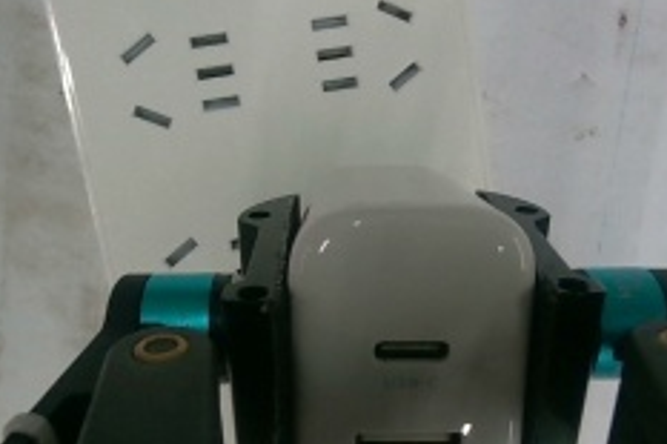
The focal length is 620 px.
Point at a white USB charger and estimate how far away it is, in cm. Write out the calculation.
Pixel: (405, 382)
Edges: (296, 372), (525, 372)
Apparent size = 525 - 296 = 229 px
Physical size: about 3.2 cm
Distance = focal length * physical size / apparent size = 620 * 3.2 / 229 = 8.7 cm
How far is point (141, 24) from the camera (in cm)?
12.4
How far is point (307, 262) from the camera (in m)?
0.083
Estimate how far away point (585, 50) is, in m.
0.170
